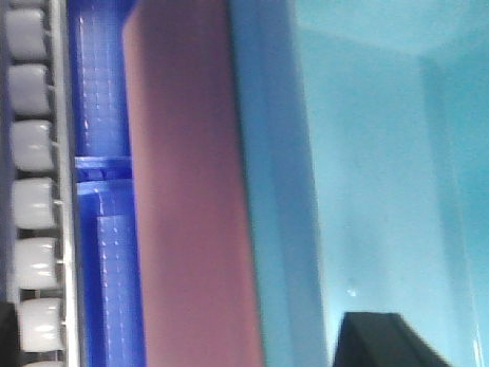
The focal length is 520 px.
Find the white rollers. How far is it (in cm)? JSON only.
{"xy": [37, 260], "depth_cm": 28.7}
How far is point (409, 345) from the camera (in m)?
0.102
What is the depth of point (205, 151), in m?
0.178
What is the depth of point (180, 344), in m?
0.192
